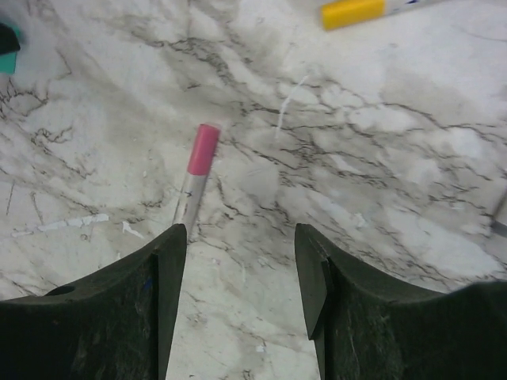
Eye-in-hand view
Prompt: Planning a pinch grasp on the pink cap: how wide is it, in inches?
Response: 0.5 inches

Prompt: please estimate depth for the thin white pen barrel at pixel (194, 184)
In inches, please.
Response: 7.8 inches

Prompt: please estimate depth for the pink cap
In inches, please.
Response: 7.4 inches

Prompt: How long is the pink cap in reality, in inches?
Response: 1.2 inches

Prompt: Find the distance between the pink cap at pixel (207, 138) and the thin white pen barrel at pixel (194, 184). In inches, please.
Response: 1.2 inches

